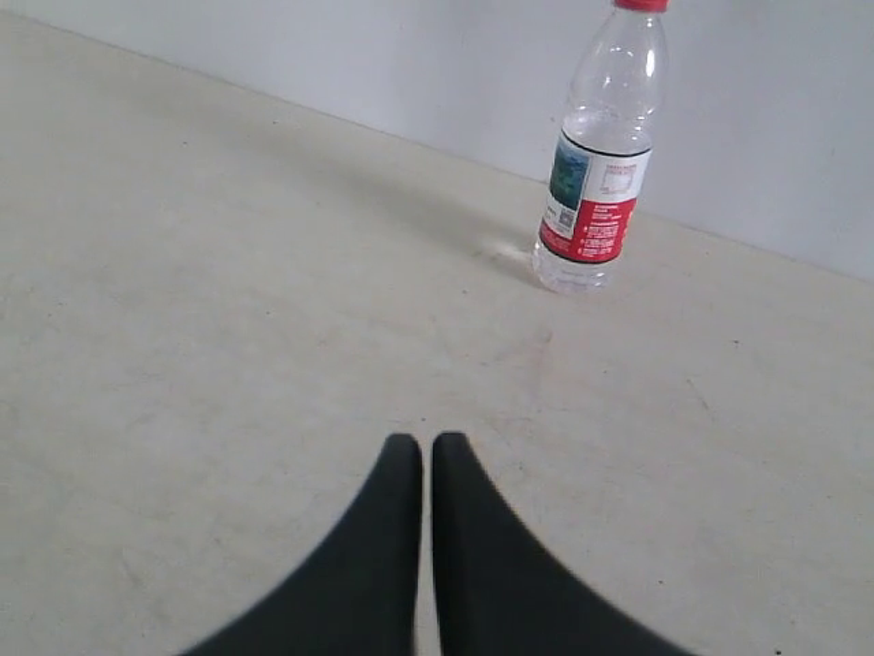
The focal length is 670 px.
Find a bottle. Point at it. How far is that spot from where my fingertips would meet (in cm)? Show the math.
Where the fingertips would meet: at (431, 478), depth ≈ 12.0 cm
Bottle: at (617, 89), depth ≈ 42.7 cm
Ahead = object depth - fingertip depth = 42.7 - 12.0 = 30.7 cm
Right of the fingertips ≈ 11.6 cm
Down from the fingertips ≈ -16.5 cm
Distance = √(ahead² + right² + down²) = √(30.7² + 11.6² + (-16.5)²) = 36.7 cm
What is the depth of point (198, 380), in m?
0.42
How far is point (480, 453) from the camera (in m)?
0.40
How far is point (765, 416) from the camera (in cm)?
43.8
